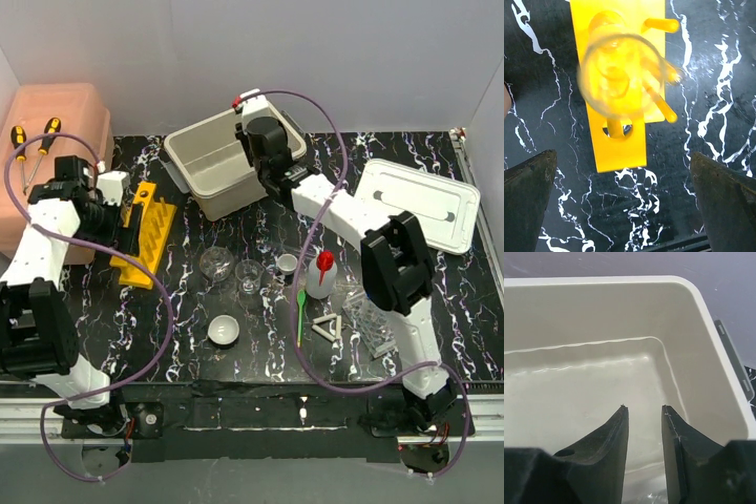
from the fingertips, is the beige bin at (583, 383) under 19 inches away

yes

